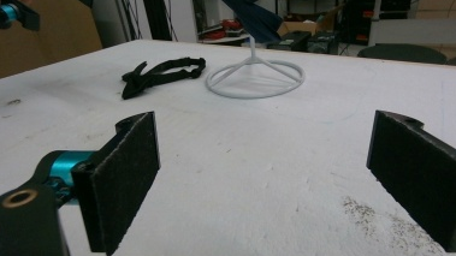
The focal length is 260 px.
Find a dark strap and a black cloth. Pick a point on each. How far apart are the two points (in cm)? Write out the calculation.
Dark strap: pixel (138, 82), depth ≈ 35.6 cm
Black cloth: pixel (261, 22), depth ≈ 25.4 cm
Gap in the image plane ≈ 16.4 cm
Depth gap = 35.6 - 25.4 = 10.2 cm
Distance = sqrt(gap in the image plane^2 + depth gap^2) = sqrt(16.4^2 + 10.2^2) = 19.3 cm
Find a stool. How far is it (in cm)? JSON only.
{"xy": [403, 52], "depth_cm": 105.7}
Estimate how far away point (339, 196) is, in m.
0.170
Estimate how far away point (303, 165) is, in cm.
20.0
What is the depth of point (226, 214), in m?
0.166
